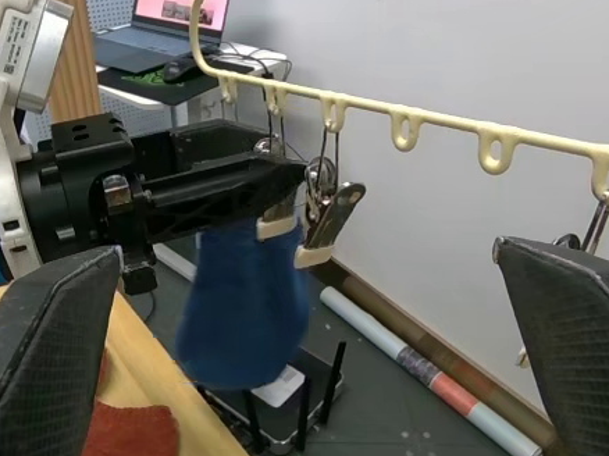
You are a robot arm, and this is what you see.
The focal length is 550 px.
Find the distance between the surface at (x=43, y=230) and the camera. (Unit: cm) 18.6cm.
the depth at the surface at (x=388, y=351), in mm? 1343mm.
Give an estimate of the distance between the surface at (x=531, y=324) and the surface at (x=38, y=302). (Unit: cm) 8.1cm.
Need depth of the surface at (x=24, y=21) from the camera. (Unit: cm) 16.9cm.
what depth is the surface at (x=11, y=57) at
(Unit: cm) 17.2cm.
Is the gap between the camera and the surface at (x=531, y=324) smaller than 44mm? No.
